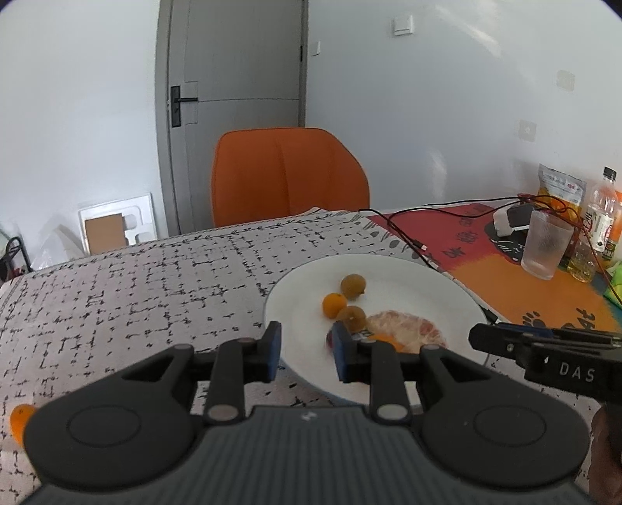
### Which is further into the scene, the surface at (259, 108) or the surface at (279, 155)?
surface at (259, 108)

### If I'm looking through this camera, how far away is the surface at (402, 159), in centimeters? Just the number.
106

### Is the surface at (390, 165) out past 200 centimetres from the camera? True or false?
False.

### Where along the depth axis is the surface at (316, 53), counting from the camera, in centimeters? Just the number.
137

